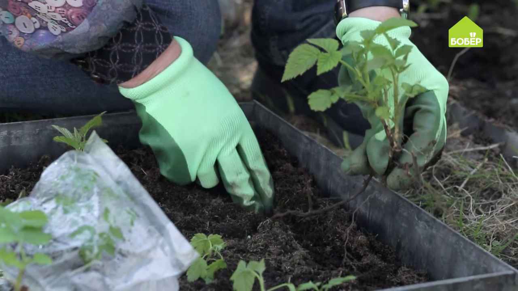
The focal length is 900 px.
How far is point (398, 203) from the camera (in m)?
1.017
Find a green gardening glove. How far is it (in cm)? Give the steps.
Location: (201, 132)
Edge pixels: (155, 77), (268, 211)
Apparent size = sqrt((268 - 155)**2 + (211 - 77)**2) = 175 px
Real size ~ 21.5 cm
Depth = focal length * real size / apparent size = 900 * 21.5 / 175 = 110.6 cm
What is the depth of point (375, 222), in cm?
105.8
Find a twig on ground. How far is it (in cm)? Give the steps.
Location: (325, 208)
Edge pixels: (271, 218), (372, 178)
Apparent size = sqrt((372 - 271)**2 + (218 - 178)**2) = 109 px
Real size ~ 12.4 cm
Depth = focal length * real size / apparent size = 900 * 12.4 / 109 = 102.4 cm
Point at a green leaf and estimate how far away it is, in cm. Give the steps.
Location: (394, 24)
Edge pixels: (376, 28), (416, 23)
Apparent size = sqrt((416 - 376)**2 + (28 - 23)**2) = 40 px
Real size ~ 4.0 cm
Depth = focal length * real size / apparent size = 900 * 4.0 / 40 = 90.0 cm
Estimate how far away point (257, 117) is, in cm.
127.8
